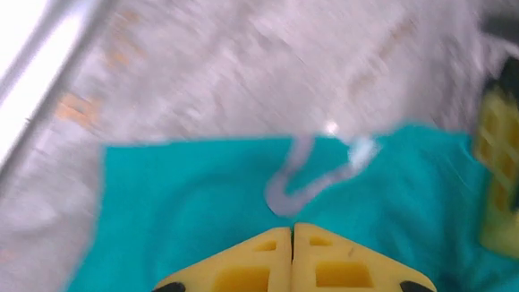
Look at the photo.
<question>sideways offset the teal cloth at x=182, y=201 vs gripper
Use cm. Roughly is fine.</question>
<answer>left: 5</answer>
<question>How much approach distance remains between the fingertips and the teal cloth (cm)? Roughly is fine. Just the number.</question>
<answer>7</answer>
